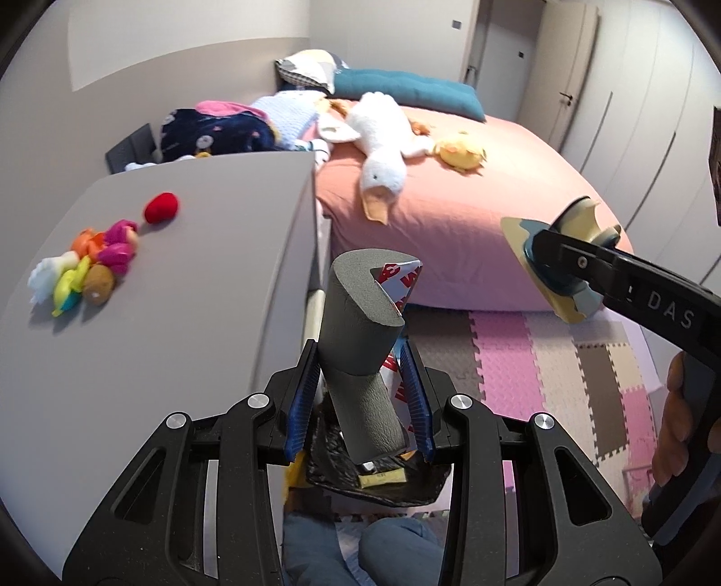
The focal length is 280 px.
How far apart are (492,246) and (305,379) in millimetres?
899

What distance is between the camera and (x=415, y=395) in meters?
0.086

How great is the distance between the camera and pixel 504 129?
154.0 cm

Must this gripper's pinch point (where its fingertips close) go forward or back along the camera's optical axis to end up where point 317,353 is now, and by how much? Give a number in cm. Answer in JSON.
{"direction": "back", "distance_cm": 2.2}

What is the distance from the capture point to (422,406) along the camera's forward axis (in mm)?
77

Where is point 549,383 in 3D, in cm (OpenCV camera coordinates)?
(77.8, 39.9, 90.9)

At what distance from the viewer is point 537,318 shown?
44.08 inches

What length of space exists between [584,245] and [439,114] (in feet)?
6.006

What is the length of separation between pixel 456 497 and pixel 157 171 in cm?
52.7

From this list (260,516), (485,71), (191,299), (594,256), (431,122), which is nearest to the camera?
(260,516)

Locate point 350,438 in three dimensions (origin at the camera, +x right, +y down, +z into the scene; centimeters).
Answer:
(-0.5, 5.8, 9.6)

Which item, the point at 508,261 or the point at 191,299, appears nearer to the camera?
the point at 191,299

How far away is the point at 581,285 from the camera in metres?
0.132

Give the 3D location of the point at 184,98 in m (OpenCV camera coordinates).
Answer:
(-0.545, -0.578, 0.571)

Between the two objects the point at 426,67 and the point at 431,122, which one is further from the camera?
the point at 426,67

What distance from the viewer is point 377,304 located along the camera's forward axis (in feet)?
0.256

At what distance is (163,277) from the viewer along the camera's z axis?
8.22 inches

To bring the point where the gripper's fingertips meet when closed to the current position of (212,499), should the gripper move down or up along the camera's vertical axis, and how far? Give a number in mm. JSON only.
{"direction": "down", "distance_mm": 86}

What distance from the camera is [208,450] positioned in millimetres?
60

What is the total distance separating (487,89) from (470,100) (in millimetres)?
2312

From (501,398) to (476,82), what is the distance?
409.0 centimetres

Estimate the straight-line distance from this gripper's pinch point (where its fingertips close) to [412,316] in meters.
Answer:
0.986

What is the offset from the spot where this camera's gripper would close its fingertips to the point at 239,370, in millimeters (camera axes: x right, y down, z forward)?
(-81, 21, 37)

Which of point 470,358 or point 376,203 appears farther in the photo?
point 470,358

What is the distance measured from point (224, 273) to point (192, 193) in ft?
0.548

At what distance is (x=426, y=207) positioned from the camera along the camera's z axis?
809 millimetres

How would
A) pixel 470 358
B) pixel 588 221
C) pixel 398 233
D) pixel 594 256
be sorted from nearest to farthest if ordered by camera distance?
pixel 594 256 < pixel 588 221 < pixel 398 233 < pixel 470 358
